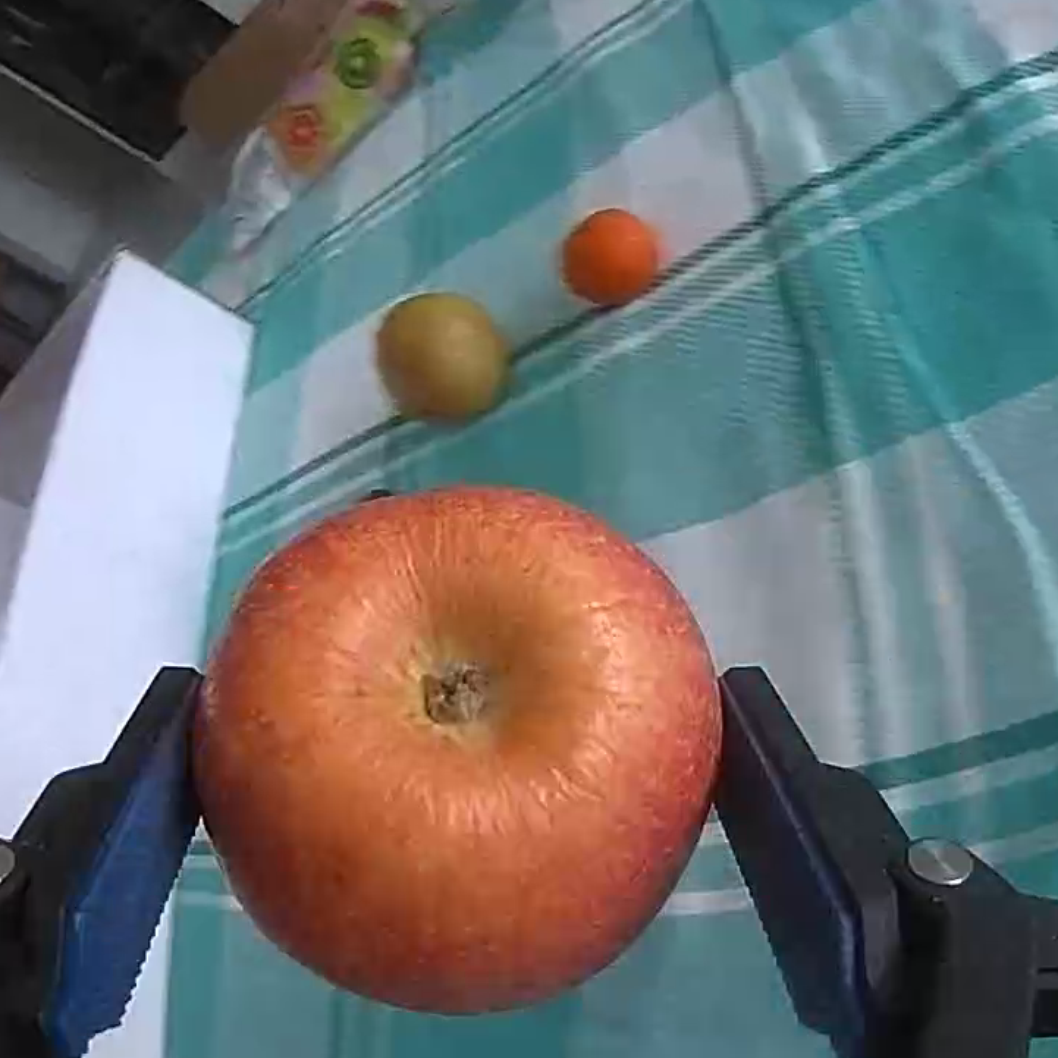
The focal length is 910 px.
> the orange seen at [608, 257] how wide
~3.5 centimeters
> Measured side to side, is the yellow-green fruit seen at [438, 344] larger than 3 centimeters? True or false?
true
> If I'm looking through this camera, how far away is the red apple seen at [461, 700]?
~9.4 centimeters
> How far is the yellow-green fruit seen at [438, 344] from the orange seen at [608, 257]?
~6.7 centimeters
